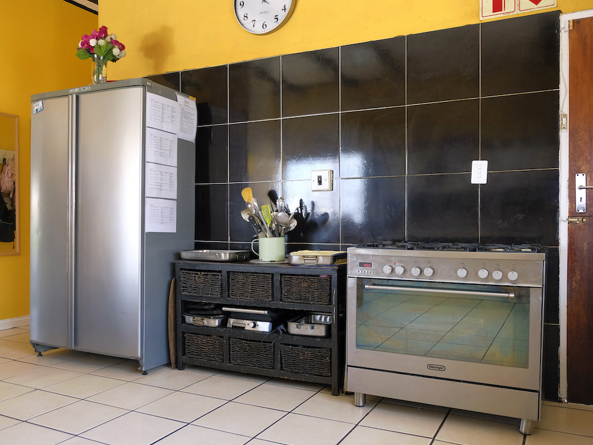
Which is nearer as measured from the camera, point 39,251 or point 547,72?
point 547,72

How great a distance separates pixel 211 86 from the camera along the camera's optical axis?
3464 mm

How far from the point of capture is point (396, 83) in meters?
2.85

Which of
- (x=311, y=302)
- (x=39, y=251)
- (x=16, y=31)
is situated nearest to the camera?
(x=311, y=302)

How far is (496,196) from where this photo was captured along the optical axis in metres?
2.60

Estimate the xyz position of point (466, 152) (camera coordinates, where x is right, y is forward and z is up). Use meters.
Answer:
(0.94, 2.67, 0.39)

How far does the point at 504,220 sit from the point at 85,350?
264 cm

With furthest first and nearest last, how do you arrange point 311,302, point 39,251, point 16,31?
point 16,31 → point 39,251 → point 311,302

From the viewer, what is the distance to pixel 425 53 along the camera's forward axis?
277cm

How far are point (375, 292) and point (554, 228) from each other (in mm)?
1025

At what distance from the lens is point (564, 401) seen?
2499mm

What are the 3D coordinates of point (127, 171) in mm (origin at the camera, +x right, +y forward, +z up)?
(-1037, 2904, 310)

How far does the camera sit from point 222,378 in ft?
9.30

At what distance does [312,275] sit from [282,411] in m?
0.72

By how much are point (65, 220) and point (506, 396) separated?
2.73 m

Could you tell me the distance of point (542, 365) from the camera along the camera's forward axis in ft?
6.81

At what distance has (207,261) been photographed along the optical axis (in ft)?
9.86

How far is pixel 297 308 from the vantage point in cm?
264

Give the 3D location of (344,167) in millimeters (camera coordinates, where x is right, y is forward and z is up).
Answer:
(297, 2985, 346)

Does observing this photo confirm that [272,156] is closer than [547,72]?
No

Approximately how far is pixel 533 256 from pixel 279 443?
132cm

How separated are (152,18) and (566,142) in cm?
306

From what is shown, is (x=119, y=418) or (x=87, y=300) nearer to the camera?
(x=119, y=418)
